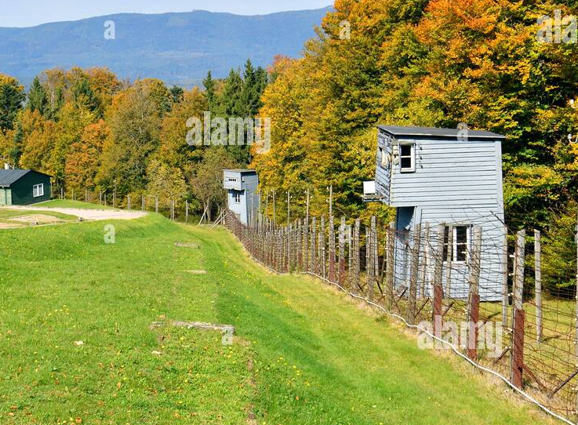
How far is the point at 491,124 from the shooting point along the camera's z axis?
1349 inches

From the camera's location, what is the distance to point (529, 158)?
34423mm

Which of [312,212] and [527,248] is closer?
[527,248]

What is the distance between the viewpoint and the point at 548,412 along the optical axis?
668 inches

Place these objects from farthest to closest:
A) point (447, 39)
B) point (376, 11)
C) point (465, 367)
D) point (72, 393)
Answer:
1. point (376, 11)
2. point (447, 39)
3. point (465, 367)
4. point (72, 393)

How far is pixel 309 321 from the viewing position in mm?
26426

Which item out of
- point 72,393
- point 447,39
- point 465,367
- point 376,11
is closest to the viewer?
point 72,393

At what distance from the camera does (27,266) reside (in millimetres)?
30678

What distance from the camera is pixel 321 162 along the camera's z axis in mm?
50409

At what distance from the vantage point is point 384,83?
46.1m

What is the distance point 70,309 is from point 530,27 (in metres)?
22.4

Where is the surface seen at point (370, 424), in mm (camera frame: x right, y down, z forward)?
(1697, 4467, 15633)

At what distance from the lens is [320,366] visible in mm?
19565

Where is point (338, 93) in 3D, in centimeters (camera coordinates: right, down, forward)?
(338, -821, 4937)

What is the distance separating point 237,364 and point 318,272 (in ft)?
77.2

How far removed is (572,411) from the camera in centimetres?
1669

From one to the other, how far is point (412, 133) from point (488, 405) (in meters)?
15.5

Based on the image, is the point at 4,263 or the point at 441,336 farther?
the point at 4,263

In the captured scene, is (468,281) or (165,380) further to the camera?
(468,281)

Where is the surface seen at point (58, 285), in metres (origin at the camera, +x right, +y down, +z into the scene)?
(-8.58, 2.71, 26.22)

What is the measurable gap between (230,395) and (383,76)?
33723 mm

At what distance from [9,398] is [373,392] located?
871 cm

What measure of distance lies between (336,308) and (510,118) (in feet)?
40.1
